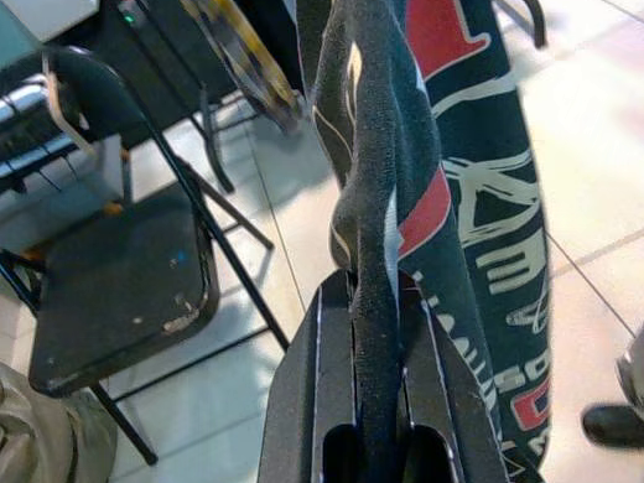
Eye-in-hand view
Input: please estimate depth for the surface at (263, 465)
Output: 6.7 centimetres
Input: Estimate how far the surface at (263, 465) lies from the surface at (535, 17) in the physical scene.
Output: 164.4 centimetres
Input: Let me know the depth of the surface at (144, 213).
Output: 97.3 centimetres
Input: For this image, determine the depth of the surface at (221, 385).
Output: 109.6 centimetres
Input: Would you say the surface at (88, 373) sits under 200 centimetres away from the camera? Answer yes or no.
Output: Yes
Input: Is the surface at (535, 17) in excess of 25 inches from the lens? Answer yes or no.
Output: Yes
